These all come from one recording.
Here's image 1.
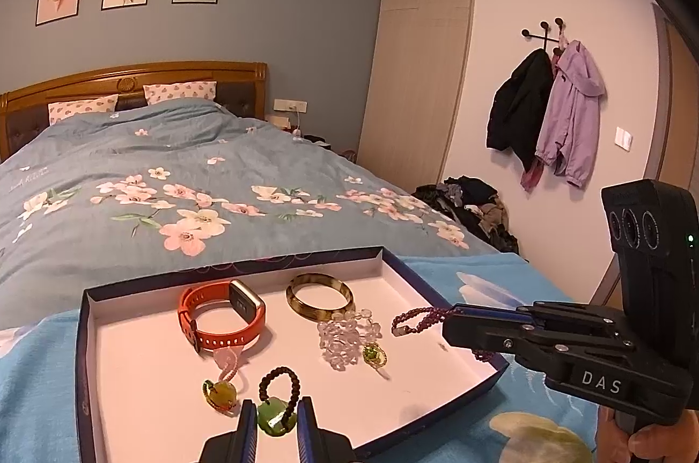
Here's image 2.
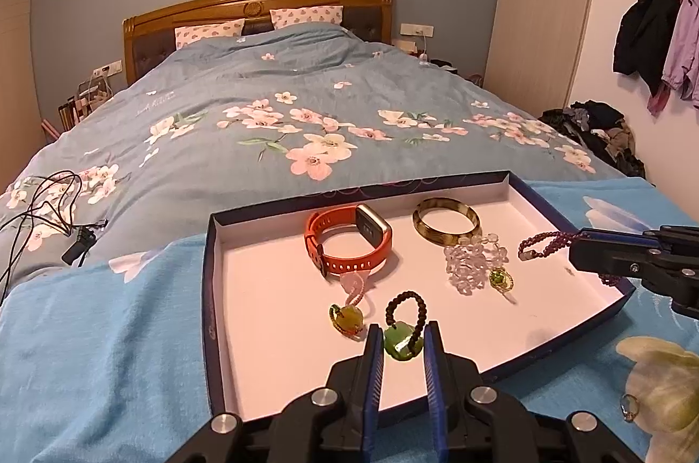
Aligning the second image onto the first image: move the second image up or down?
Down

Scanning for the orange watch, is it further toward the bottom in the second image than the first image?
No

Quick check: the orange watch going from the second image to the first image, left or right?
Left

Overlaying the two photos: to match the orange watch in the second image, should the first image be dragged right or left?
Right

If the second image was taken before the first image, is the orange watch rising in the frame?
No

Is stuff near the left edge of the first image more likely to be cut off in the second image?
No

